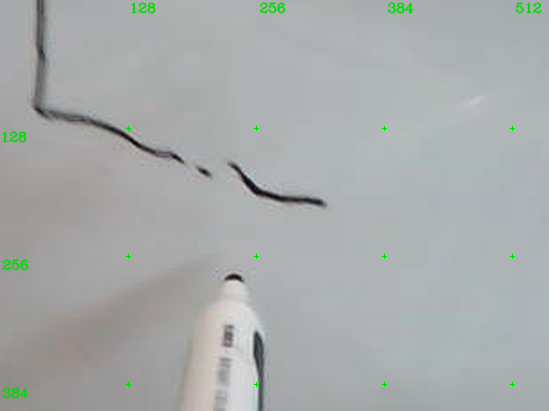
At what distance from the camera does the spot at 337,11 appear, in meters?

0.175

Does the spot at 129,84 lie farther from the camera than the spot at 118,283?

no

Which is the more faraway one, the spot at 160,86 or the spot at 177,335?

spot at 177,335

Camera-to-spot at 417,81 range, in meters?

0.173

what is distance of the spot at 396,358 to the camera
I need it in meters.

0.205

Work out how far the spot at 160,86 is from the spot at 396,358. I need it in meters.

0.090

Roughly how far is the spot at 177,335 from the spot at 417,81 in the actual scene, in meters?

0.107

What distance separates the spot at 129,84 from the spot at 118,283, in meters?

0.063

